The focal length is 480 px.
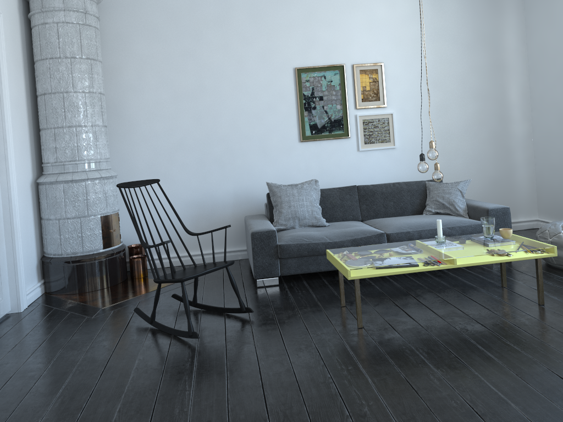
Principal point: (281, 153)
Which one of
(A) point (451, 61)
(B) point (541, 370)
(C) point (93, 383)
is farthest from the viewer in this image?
(A) point (451, 61)

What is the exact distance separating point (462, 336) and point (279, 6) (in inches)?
149

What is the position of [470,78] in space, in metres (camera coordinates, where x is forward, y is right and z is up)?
(5.56, 2.18, 0.86)

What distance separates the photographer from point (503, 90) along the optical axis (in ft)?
18.4

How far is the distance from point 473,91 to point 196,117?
3.16 metres

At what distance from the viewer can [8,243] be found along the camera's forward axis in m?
3.92

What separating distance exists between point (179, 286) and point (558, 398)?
3091 millimetres

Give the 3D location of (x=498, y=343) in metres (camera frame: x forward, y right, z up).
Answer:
(2.69, 1.21, -1.06)

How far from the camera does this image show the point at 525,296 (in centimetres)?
341

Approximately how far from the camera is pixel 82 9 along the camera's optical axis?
4478 mm

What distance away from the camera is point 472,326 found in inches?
116

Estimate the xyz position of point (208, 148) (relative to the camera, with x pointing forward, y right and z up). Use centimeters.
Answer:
(518, -78, 5)

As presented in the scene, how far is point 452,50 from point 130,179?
3849mm

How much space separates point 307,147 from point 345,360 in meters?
2.95

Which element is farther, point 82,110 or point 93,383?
point 82,110

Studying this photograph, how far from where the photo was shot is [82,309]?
3874mm

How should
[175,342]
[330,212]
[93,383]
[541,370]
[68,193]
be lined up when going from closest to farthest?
[541,370], [93,383], [175,342], [68,193], [330,212]

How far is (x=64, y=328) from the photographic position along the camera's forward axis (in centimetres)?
347

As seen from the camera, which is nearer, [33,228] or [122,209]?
[33,228]

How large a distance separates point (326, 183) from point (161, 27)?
2432 millimetres

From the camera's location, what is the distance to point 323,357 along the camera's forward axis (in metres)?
2.68

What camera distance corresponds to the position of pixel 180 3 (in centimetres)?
513

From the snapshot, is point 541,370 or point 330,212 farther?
point 330,212
